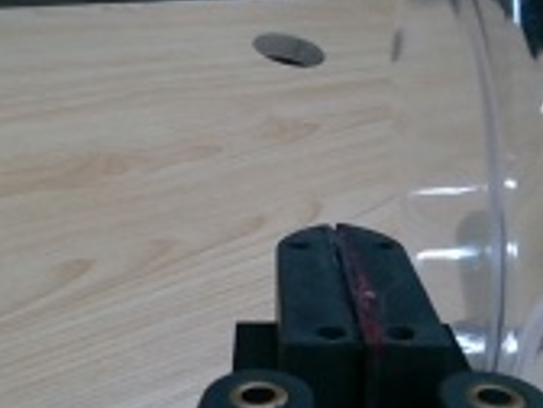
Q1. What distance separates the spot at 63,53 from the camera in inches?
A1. The spot at 63,53 lies at roughly 16.1 in from the camera.

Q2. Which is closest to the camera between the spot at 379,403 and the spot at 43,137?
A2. Between the spot at 379,403 and the spot at 43,137, the one that comes first in depth is the spot at 379,403.

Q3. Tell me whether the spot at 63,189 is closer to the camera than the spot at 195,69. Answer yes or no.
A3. Yes

